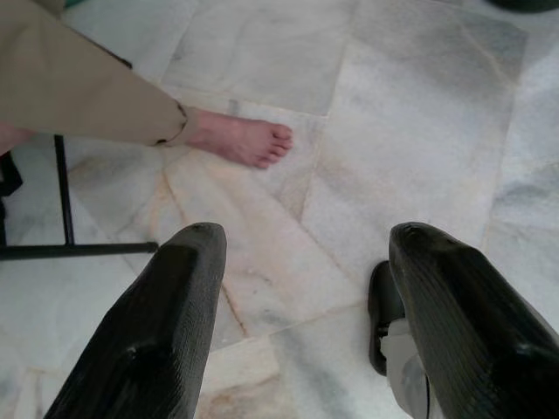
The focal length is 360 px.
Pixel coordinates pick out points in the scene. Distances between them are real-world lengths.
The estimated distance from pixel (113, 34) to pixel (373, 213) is 76.7 centimetres.
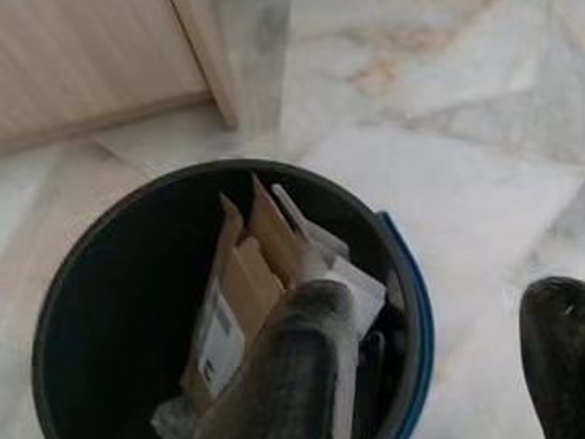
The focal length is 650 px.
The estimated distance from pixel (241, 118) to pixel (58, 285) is 46.5 centimetres.
